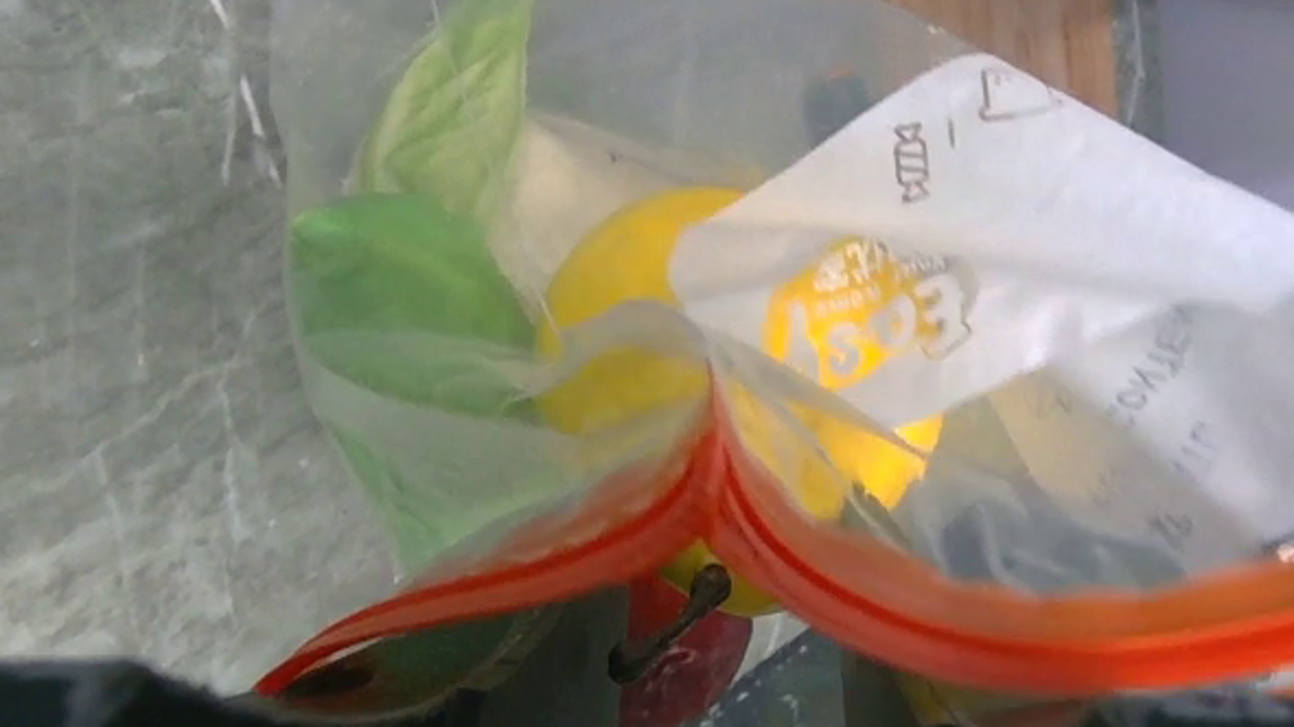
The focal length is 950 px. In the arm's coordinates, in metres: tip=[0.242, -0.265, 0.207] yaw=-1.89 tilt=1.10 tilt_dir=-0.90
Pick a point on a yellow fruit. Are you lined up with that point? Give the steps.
Yellow fruit: at (850, 292)
Where the gripper would land if lowered vertically: (290, 429)
Error right in the image ~ -0.010 m, ignoring height (the point only appears right of the landing spot because of the viewpoint)
Error up in the image ~ 0.033 m
Image right, in the arm's axes = (cos(yaw), sin(yaw)) = (cos(-1.89), sin(-1.89)) = (-0.314, -0.949)
Image up, in the arm's axes = (-sin(yaw), cos(yaw)) = (0.949, -0.314)
Move = error right * image right + error up * image up = -0.010 * (-0.314, -0.949) + 0.033 * (0.949, -0.314) = (0.034, -0.001) m
Target = tip + move = (0.242, -0.265) + (0.034, -0.001) = (0.276, -0.266) m
Length of the move = sqrt(0.034**2 + (-0.001)**2) = 0.034 m
Lined up (within 0.02 m)? 0.034 >= 0.02, so no
